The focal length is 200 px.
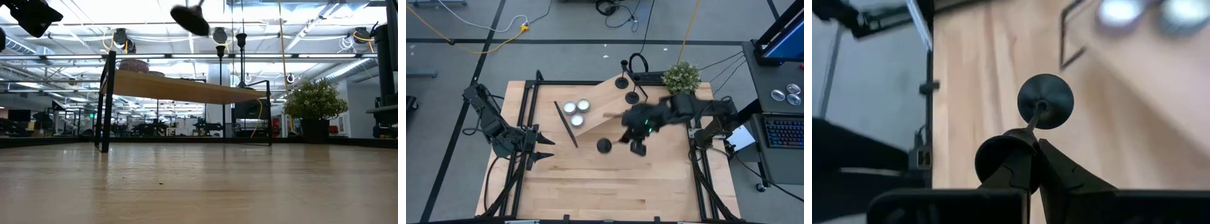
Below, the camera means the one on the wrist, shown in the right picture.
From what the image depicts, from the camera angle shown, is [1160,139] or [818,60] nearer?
[1160,139]

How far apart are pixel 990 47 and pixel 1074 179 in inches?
20.27

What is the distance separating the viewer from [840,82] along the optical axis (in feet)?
6.215

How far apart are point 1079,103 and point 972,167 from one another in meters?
0.281

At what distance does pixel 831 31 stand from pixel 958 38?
2.514 metres

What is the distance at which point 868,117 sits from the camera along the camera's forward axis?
5.492 ft

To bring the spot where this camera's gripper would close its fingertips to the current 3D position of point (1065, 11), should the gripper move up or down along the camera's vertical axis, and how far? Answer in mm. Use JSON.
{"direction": "up", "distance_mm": 170}

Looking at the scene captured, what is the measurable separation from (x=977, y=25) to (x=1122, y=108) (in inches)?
17.05

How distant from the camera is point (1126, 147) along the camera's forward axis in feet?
1.287

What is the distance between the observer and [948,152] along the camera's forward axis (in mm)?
483

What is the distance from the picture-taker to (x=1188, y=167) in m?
0.360

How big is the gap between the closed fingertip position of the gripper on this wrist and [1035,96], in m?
0.066

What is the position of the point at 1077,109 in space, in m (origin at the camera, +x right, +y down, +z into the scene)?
(0.142, -0.008, 0.436)

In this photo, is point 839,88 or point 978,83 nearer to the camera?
point 978,83

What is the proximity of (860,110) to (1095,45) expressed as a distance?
6.641ft

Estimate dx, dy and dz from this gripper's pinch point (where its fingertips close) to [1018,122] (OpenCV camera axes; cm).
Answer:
(0.5, 0.4, 35.0)

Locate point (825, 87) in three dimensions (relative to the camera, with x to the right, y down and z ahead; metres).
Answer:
(-1.816, -0.243, 1.931)

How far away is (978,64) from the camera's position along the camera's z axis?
528mm

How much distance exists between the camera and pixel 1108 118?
415 millimetres

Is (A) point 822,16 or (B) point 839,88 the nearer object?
(A) point 822,16

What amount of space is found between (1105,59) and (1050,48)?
212mm

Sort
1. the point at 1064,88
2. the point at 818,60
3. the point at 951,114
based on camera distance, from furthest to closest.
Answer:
1. the point at 818,60
2. the point at 951,114
3. the point at 1064,88

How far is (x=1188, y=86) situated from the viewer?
26.1 centimetres

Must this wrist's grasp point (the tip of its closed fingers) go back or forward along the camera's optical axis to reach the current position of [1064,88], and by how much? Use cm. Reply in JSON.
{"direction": "forward", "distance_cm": 5.2}

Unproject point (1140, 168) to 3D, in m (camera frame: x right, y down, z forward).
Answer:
(0.244, 0.105, 0.377)

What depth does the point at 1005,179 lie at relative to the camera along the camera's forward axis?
6.3cm

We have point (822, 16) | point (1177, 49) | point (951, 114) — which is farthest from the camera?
point (822, 16)
